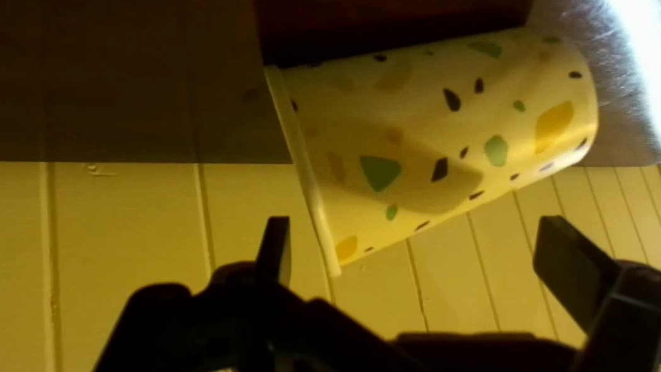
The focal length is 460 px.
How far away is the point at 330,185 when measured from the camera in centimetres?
14.4

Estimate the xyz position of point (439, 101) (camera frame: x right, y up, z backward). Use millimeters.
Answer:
(37, 29, -155)

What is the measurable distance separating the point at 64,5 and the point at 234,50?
0.055 metres

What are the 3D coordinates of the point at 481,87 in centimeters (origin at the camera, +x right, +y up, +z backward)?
(5.3, 3.4, -16.0)

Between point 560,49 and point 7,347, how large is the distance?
27.6 centimetres

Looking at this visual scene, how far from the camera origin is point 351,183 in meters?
0.146

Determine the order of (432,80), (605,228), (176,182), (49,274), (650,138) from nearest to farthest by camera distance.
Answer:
1. (432,80)
2. (49,274)
3. (176,182)
4. (650,138)
5. (605,228)

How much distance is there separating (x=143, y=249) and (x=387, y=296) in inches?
7.24

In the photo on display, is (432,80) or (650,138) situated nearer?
(432,80)

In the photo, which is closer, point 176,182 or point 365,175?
point 365,175

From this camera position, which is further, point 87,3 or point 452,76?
point 452,76

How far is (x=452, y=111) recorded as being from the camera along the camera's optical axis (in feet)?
0.510

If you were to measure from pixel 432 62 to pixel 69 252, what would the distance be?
0.668 ft

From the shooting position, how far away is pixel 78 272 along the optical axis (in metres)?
0.240

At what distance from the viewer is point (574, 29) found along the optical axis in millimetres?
198

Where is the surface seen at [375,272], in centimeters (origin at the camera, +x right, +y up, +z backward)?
(3.4, -6.6, -35.5)

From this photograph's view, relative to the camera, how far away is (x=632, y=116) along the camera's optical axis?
35.5 cm

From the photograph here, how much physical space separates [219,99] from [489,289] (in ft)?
1.056

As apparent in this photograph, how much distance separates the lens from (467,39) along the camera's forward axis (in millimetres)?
176

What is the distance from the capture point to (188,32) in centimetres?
14.7

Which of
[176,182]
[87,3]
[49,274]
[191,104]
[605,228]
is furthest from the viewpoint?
[605,228]

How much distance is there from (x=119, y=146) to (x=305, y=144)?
0.130 m

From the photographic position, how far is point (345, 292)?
336mm
